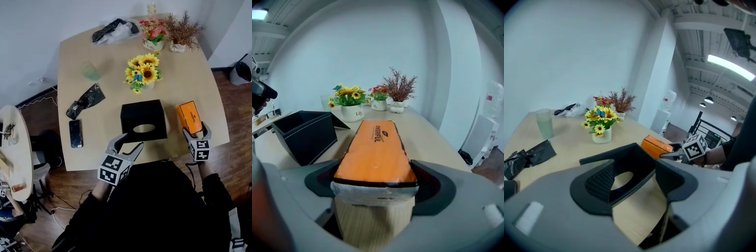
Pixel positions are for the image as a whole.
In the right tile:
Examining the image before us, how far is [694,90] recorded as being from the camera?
149.27 inches

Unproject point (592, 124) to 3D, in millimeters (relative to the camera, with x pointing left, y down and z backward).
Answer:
(161, -5, -307)

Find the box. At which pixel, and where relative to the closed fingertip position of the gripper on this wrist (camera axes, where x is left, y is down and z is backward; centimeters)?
[623,156], offset (4.2, 6.3, -15.7)

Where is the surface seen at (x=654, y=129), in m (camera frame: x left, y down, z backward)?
(-0.615, 0.082, -1.813)

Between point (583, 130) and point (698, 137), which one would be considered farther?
point (583, 130)

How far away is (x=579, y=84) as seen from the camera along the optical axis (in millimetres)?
606

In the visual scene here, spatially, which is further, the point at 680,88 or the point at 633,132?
the point at 680,88

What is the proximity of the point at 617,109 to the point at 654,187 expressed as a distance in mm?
588

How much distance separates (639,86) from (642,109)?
38.1 centimetres

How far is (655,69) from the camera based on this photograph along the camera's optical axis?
89.2 cm

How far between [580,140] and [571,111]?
33.9 centimetres

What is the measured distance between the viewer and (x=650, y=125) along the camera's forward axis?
1565 mm

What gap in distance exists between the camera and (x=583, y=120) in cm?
53.1

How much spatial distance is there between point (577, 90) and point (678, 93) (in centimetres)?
374.5

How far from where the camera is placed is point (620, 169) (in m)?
0.267

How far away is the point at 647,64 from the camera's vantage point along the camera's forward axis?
35.02 inches

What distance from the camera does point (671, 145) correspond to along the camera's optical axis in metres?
0.362

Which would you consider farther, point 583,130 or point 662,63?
point 662,63
